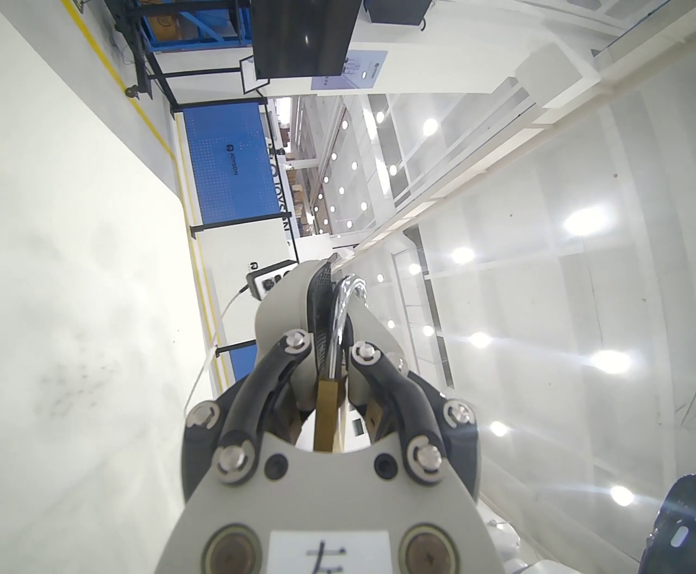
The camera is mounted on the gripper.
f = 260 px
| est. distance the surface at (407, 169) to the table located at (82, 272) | 25.5 ft |
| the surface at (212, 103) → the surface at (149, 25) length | 3.6 ft |
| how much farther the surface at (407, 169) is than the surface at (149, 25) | 16.7 ft |
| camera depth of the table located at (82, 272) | 0.9 ft |
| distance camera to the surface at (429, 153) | 21.6 ft |
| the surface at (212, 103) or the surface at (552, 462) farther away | The surface at (552, 462) |
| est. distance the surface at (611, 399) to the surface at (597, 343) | 4.0 ft |
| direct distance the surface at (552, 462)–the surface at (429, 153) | 27.8 ft |
